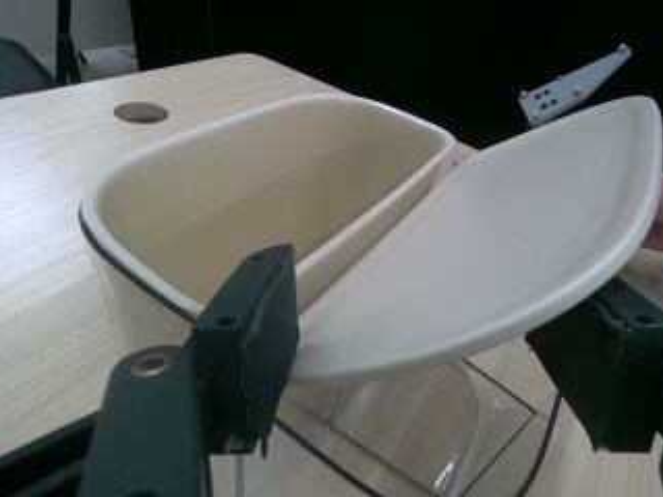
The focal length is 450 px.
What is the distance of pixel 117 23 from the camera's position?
1.767 m

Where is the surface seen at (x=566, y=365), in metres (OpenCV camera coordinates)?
(0.046, 0.023, 0.084)

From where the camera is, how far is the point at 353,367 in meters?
0.088

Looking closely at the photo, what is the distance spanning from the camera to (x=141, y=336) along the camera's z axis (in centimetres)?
14.0

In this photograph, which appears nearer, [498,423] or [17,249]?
[498,423]

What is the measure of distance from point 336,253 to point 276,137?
10.0 cm

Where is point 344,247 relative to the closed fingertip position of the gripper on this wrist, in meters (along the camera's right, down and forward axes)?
(-0.015, -0.008, 0.021)

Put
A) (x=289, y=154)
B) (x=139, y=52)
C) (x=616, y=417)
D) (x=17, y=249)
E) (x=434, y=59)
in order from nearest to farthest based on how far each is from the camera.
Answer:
(x=616, y=417) < (x=289, y=154) < (x=17, y=249) < (x=434, y=59) < (x=139, y=52)

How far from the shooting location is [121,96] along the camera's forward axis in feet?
1.608

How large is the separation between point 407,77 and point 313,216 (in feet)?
2.898

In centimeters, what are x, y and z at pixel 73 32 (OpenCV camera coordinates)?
(-91.2, -77.1, 167.6)

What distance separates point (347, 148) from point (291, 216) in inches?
1.81

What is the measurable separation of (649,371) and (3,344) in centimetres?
28.8

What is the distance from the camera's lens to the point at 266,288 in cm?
8.2

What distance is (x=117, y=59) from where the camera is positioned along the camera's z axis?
1.775 m

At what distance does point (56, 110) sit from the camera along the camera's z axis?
444 millimetres

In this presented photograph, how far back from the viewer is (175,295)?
0.113 m

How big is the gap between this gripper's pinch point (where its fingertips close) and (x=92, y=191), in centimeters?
9.5

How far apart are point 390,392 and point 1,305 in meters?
0.225

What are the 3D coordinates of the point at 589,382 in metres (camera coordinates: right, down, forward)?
(0.046, 0.024, 0.076)

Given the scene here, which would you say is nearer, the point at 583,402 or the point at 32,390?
the point at 583,402

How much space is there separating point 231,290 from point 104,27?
2.033 m

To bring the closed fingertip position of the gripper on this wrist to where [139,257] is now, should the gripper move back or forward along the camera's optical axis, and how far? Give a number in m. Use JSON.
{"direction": "forward", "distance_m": 0.049}

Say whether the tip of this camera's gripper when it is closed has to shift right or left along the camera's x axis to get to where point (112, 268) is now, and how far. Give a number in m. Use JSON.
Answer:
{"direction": "left", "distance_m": 0.075}

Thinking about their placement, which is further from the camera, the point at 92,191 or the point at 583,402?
the point at 92,191

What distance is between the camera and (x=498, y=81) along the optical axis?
0.902m

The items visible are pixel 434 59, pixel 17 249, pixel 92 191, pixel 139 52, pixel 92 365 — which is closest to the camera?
pixel 92 191
